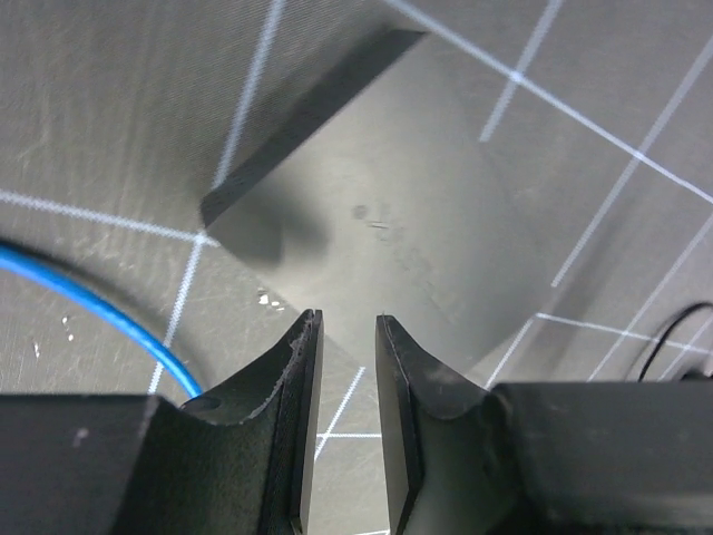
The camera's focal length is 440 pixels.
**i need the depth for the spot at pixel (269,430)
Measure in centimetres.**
The depth is 6.0 cm.

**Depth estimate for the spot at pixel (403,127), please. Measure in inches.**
Maybe 6.1 in.

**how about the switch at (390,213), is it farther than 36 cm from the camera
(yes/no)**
No.

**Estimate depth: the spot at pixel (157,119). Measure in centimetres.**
That's 14.7 cm.

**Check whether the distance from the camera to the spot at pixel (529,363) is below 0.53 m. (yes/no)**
Yes.

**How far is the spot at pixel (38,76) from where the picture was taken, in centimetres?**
About 13.0 cm.

